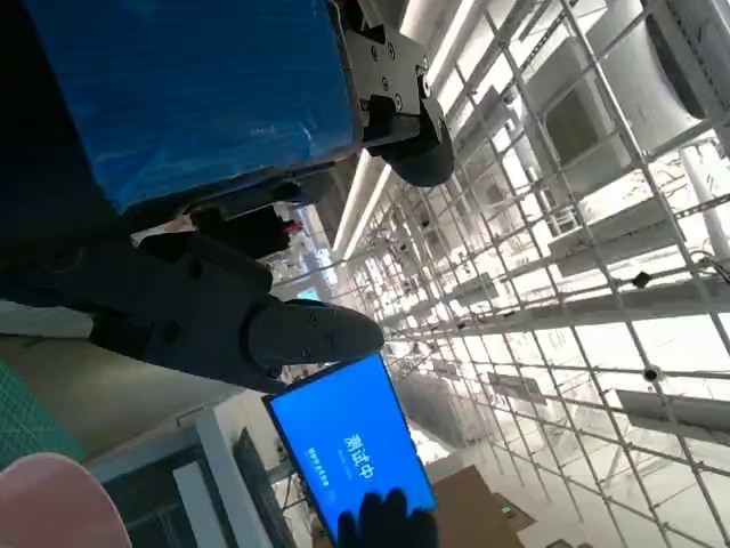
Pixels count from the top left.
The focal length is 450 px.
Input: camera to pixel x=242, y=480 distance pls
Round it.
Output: About 0.97m
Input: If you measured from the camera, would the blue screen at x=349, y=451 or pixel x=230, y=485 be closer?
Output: Pixel x=230, y=485
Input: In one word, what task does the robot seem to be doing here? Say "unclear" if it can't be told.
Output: Unclear
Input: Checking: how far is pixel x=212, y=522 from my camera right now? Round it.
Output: About 0.95m
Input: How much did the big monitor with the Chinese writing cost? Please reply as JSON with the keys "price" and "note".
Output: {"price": null, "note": "The photo doesn't show what the monitor cost, so I can't tell."}
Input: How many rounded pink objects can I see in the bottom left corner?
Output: Just one
